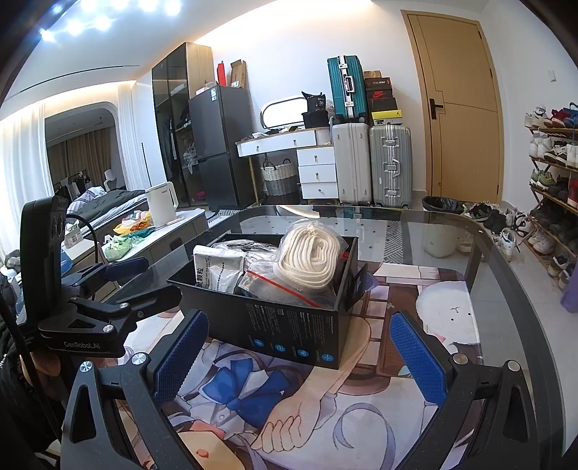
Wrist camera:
<question>Find any box and give the pixel.</question>
<answer>(289, 325)</answer>
<question>whats closer to the camera the point at (367, 381) or the white pouch at pixel (216, 267)</question>
<answer>the point at (367, 381)</answer>
<question>what's the real distance the point at (440, 286) to the point at (325, 65)</question>
<answer>95.6 inches</answer>
<question>Point to the white kettle, then give the depth in inches.</question>
<answer>(160, 208), 39.7 inches</answer>
